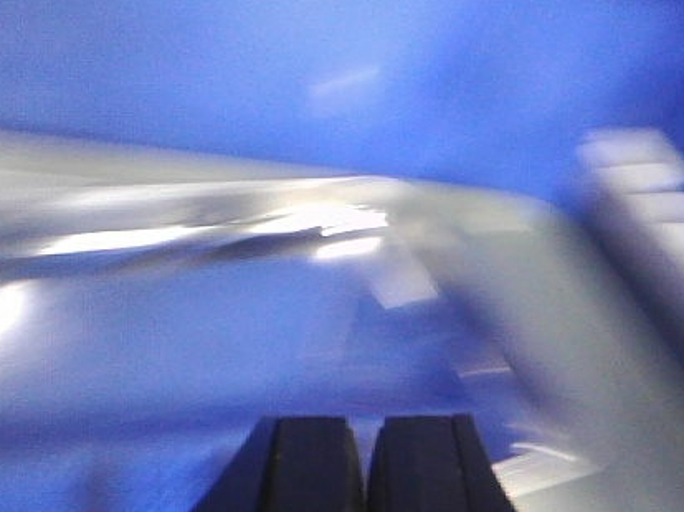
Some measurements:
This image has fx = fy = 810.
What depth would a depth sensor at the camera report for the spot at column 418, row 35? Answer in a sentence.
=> From the lens, the spot at column 418, row 35 is about 0.409 m away.
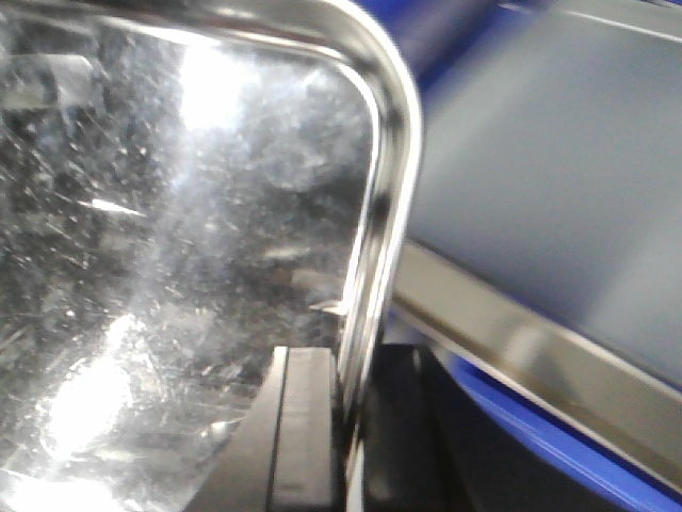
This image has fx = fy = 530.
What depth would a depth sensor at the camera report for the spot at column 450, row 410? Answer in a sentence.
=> From the lens, the spot at column 450, row 410 is about 0.084 m away.
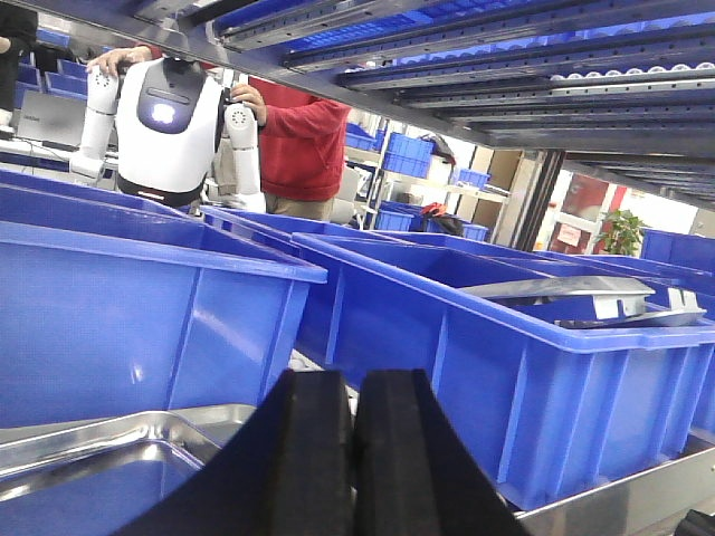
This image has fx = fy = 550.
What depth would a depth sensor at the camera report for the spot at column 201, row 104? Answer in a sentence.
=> From the lens, the spot at column 201, row 104 is about 2.040 m away.
